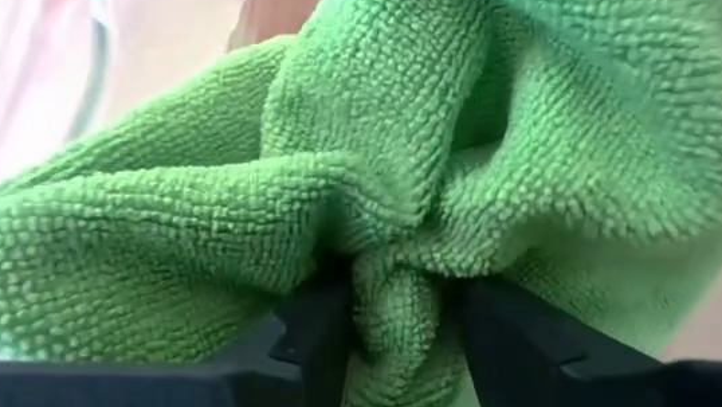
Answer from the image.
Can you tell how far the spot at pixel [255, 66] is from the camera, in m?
~0.101 m.
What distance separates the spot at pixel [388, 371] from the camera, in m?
~0.088 m.
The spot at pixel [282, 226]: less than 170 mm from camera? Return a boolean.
True
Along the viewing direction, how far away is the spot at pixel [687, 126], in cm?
~7.4 cm.
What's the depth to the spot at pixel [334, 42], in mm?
~86 mm.
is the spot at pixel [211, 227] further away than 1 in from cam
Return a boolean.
True
